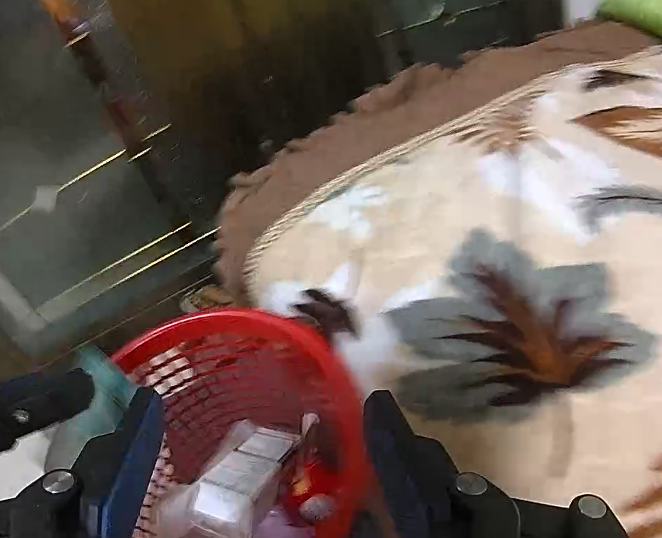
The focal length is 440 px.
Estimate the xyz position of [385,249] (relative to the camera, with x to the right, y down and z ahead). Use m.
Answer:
(0.037, -0.013, 0.293)

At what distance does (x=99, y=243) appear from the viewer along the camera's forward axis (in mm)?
727

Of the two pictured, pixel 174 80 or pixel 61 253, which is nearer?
pixel 174 80

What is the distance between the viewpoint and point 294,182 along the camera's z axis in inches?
15.84

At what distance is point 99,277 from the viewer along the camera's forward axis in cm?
76.1

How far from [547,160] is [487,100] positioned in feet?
0.416

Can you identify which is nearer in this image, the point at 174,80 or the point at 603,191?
the point at 603,191

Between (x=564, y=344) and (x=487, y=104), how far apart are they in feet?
0.917

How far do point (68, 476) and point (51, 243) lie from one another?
770 millimetres

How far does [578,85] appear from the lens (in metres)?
0.388

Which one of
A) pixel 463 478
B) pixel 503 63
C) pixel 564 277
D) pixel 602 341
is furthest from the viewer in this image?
pixel 503 63

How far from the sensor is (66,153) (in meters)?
0.613

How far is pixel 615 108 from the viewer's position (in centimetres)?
34.4

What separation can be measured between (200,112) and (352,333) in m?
0.562

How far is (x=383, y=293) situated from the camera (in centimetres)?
27.0

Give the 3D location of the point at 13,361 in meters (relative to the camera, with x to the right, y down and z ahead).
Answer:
(-0.688, 0.202, 0.748)

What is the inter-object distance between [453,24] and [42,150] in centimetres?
83.3

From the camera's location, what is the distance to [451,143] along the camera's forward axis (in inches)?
14.00

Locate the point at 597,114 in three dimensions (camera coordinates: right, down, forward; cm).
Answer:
(26.2, -14.7, 34.3)

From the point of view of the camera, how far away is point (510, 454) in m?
0.177

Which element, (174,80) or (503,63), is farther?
(174,80)

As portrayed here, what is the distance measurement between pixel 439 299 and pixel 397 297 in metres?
0.027

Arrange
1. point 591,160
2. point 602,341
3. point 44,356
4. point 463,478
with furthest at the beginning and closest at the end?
point 44,356 > point 591,160 > point 602,341 > point 463,478
